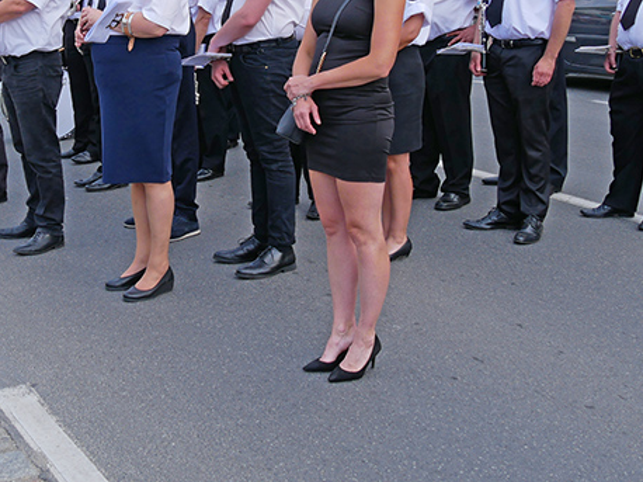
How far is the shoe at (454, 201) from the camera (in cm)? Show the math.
Edges: (435, 201), (470, 201)
True size across the view ≈ 20.2 cm
Size in the image = 470 − 435 = 35 px
Focal length ≈ 1200 px
Depth = focal length × true size ÷ size in the image = 1200 × 20.2 ÷ 35 = 692.6 cm
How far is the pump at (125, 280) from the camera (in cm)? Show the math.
Edges: (105, 287), (144, 272)
True size across the view ≈ 18.5 cm
Size in the image = √((144 − 105)² + (287 − 272)²) = 42 px
Depth = focal length × true size ÷ size in the image = 1200 × 18.5 ÷ 42 = 528.6 cm
